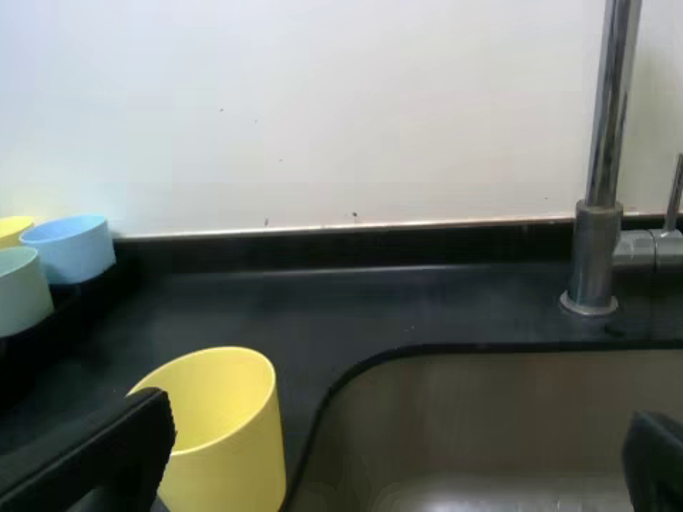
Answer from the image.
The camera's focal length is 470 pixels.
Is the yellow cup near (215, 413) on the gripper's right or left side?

left

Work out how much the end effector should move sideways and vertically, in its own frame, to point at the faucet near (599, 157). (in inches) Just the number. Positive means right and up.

6.2, -1.1

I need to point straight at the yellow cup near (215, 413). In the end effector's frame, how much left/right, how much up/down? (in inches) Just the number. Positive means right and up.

-4.2, -5.0

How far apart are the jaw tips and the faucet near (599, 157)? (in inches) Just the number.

13.4

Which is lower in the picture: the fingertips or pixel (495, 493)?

pixel (495, 493)

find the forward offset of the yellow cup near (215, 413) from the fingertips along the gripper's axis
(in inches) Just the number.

4.8

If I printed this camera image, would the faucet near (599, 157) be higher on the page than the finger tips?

yes

